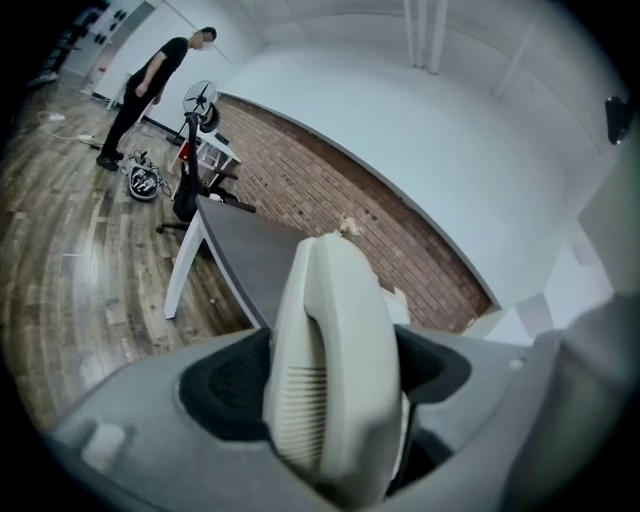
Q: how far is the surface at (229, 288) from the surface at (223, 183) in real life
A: 129.3 centimetres or so.
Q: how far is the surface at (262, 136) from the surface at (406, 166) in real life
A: 154.0 centimetres or so.
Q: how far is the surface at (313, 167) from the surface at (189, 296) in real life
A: 135.0 centimetres or so.
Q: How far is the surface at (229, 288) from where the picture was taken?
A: I'd estimate 111.9 centimetres.
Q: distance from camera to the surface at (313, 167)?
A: About 115.3 centimetres.
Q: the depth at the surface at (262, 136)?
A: Roughly 136.2 centimetres from the viewpoint.
